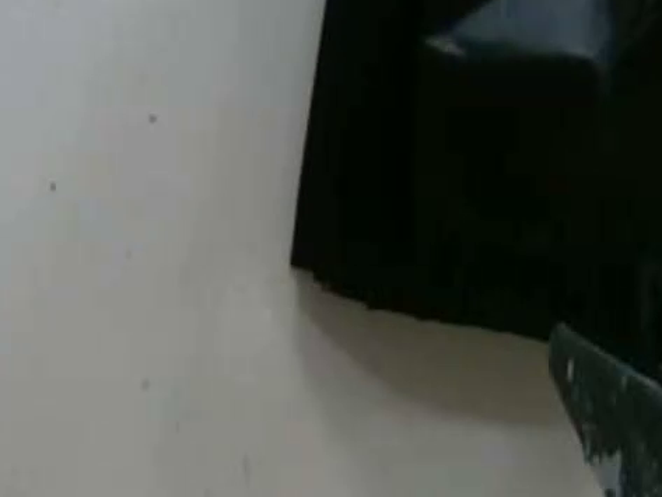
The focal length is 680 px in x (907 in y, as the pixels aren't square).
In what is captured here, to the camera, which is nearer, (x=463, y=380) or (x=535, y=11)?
(x=535, y=11)

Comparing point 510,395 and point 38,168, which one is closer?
point 38,168

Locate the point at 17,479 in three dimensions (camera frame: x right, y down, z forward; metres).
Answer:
(-0.217, 0.120, 0.441)

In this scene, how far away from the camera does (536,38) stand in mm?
412

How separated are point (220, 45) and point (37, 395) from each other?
211mm

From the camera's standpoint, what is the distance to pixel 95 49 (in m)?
0.41

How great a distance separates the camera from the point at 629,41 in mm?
408

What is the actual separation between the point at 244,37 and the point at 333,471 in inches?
9.15

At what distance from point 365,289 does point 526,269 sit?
3.71 inches

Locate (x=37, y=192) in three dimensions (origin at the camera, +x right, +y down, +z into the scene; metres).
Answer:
(-0.186, -0.028, 0.417)

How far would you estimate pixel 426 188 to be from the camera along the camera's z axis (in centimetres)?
42.5

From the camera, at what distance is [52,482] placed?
1.466ft

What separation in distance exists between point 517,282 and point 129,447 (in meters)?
0.26

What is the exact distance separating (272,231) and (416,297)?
98 millimetres

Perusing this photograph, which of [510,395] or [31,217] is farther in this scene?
[510,395]

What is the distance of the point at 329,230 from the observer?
438 millimetres

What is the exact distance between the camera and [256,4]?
0.43 m

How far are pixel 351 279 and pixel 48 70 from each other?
0.21 metres

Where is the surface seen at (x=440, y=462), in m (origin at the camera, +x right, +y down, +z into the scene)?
(0.078, 0.117, 0.509)

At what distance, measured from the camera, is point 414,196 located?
42.6 centimetres

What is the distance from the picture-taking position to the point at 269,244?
0.46 m
